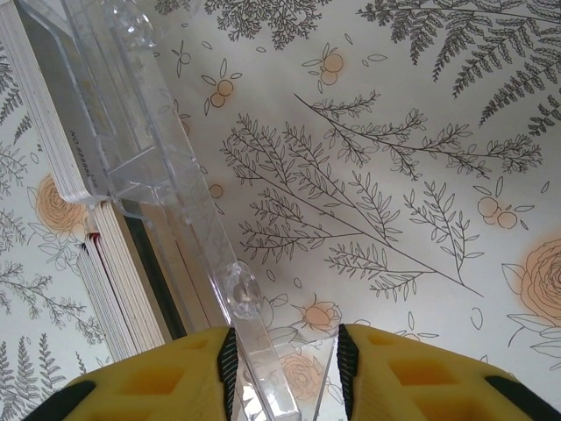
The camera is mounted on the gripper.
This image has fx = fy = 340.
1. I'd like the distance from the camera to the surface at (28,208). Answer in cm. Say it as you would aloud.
twenty-three centimetres
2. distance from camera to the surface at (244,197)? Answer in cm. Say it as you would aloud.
nineteen centimetres
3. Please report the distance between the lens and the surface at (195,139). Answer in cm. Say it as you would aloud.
twenty centimetres
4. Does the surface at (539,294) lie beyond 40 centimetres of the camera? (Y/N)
N
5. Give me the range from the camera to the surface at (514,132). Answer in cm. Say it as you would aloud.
sixteen centimetres
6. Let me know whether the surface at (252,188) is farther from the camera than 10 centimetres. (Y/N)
Y
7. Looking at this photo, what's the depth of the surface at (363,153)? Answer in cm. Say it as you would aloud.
eighteen centimetres
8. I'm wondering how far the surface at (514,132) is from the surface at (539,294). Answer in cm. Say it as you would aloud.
eight centimetres
